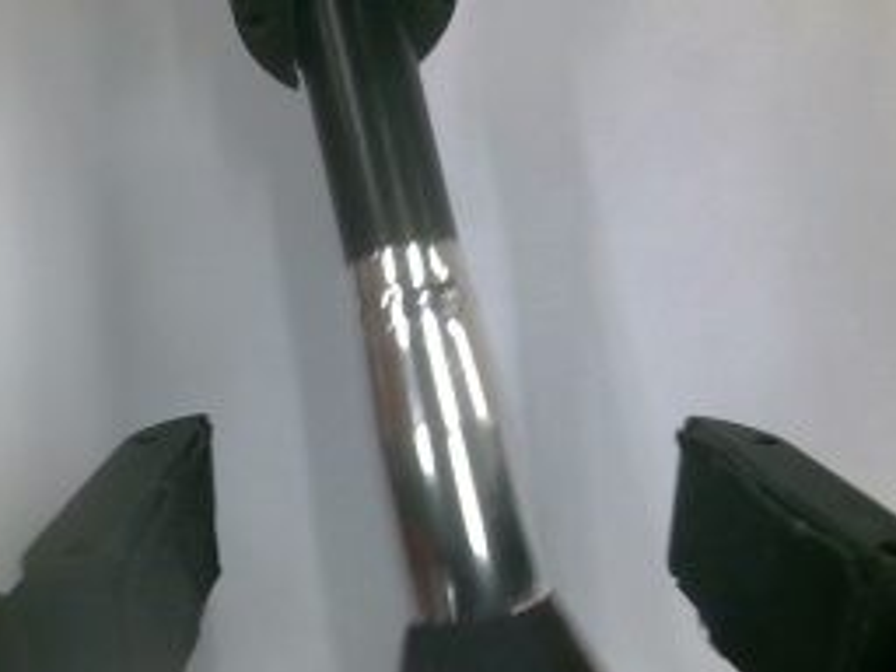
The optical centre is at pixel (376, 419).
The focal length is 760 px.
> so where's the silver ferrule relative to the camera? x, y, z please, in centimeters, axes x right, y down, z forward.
(1.1, 1.8, 8.7)
